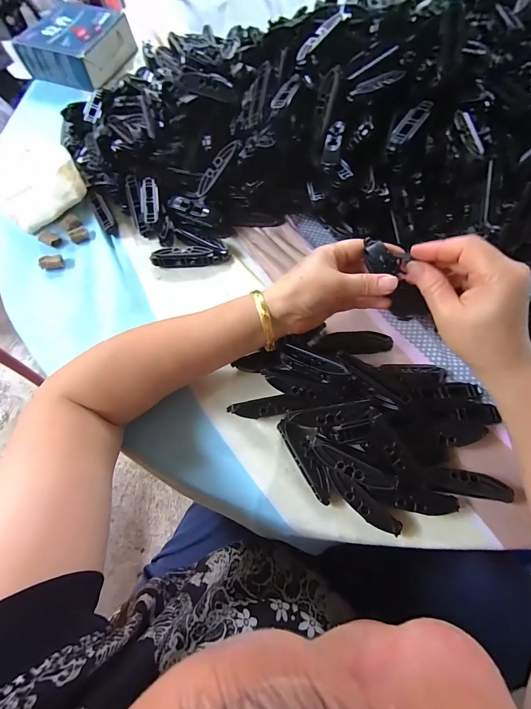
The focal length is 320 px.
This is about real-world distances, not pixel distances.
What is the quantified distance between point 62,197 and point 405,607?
2.104 feet

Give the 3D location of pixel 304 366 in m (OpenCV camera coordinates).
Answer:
(0.036, 0.011, 0.295)

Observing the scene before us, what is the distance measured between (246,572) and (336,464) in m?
0.153

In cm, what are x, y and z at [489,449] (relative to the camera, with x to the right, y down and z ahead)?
(20.2, 8.6, 29.1)

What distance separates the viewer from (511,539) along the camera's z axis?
0.268 m

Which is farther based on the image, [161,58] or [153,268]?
[161,58]

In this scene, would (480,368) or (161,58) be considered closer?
(480,368)

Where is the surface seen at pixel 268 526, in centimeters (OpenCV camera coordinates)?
(0.3, 15.6, 28.6)

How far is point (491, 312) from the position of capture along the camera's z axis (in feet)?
0.738

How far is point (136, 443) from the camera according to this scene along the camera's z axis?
32.6 centimetres

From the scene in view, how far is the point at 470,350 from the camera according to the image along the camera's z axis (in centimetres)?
24.3

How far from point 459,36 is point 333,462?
0.450 meters

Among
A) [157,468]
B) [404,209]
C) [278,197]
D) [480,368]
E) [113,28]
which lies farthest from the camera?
[113,28]

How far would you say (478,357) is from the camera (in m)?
0.242

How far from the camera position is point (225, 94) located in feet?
1.226

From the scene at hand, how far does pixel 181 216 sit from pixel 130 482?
996mm

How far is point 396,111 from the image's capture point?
1.197 feet

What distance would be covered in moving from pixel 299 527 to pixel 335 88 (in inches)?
17.52

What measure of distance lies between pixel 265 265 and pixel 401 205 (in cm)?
16.6

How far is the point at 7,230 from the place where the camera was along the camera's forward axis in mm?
423

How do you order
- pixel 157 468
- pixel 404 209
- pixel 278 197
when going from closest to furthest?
pixel 157 468
pixel 404 209
pixel 278 197

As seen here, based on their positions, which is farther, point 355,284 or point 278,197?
point 278,197

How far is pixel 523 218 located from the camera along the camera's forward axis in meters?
0.353
